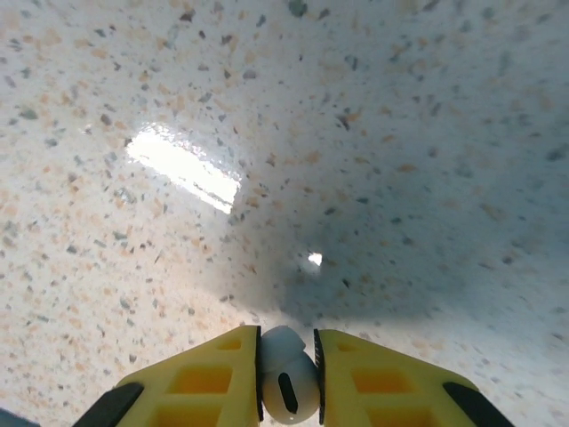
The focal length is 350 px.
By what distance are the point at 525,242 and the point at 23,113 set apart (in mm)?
128

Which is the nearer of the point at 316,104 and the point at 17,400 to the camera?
the point at 316,104

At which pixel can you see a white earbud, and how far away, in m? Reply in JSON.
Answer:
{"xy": [289, 385], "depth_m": 0.081}

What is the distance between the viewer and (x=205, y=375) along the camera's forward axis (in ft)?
0.230

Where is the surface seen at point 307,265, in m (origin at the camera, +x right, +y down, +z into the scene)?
(0.006, 0.013, 0.095)

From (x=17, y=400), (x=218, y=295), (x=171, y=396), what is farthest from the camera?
(x=17, y=400)

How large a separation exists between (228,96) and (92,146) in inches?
1.52

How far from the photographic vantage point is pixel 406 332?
0.330 ft

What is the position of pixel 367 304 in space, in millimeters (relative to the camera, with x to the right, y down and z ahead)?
(23, 25, 98)

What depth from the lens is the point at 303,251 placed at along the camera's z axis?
93 mm

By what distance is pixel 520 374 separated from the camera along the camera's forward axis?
4.01 inches

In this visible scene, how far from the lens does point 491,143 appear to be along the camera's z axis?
0.075m

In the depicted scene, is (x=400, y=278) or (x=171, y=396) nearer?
(x=171, y=396)

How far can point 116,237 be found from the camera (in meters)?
0.099

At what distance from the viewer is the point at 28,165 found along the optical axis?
0.093m

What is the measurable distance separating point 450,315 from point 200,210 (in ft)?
0.243

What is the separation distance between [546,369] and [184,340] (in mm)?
110

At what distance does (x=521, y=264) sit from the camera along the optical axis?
8.6 cm
